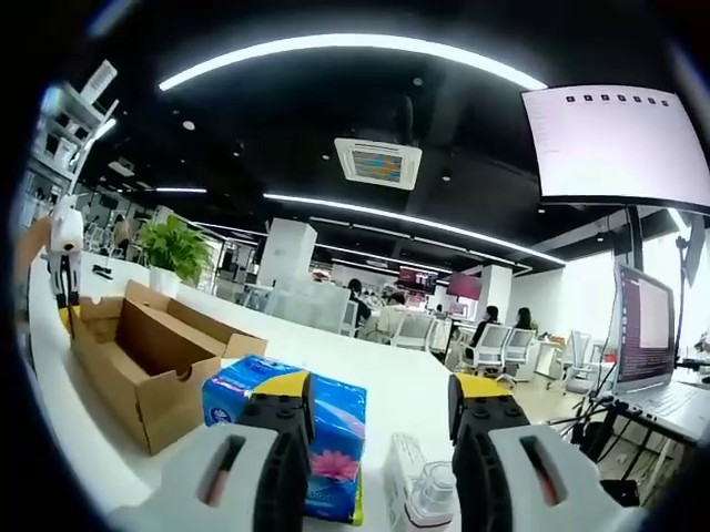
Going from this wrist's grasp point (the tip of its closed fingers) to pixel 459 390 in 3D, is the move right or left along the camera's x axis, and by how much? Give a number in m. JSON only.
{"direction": "right", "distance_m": 0.026}

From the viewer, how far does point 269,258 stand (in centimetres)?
486.0

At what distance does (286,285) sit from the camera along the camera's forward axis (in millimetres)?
1280

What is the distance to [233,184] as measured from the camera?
12.529ft

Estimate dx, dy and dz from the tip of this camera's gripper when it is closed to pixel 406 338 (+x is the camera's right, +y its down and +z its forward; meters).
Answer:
(0.353, 0.733, 2.472)

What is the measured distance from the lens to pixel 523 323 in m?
2.888

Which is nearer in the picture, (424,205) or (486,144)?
(486,144)

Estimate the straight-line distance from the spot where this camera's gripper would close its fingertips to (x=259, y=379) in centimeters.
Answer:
12.2

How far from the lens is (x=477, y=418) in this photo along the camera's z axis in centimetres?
6.5

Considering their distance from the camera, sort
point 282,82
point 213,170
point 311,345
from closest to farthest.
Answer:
point 311,345
point 282,82
point 213,170

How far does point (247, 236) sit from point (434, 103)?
484.3 cm

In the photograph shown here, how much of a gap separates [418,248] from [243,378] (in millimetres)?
5310

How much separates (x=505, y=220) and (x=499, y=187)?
3.329 feet

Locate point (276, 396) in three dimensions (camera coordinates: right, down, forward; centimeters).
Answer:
(-4.0, 5.2, 7.9)

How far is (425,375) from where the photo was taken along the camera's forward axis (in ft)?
2.309

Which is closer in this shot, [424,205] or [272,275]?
[424,205]

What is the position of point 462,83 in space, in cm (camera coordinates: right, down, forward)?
(78.7, -168.9, 150.1)

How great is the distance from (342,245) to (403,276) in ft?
8.386

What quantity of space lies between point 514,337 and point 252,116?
4.522m

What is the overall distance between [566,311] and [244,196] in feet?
24.291

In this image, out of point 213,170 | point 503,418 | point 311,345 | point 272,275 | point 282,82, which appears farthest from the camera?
point 272,275

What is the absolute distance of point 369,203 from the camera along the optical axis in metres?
4.104

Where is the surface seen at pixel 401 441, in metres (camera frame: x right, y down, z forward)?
(0.028, 0.184, 0.201)

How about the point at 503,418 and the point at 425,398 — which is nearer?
the point at 503,418

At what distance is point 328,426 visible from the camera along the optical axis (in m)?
0.136

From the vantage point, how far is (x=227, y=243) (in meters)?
4.831

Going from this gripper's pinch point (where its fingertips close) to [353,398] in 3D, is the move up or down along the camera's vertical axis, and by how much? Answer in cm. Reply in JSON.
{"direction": "down", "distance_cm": 6.1}
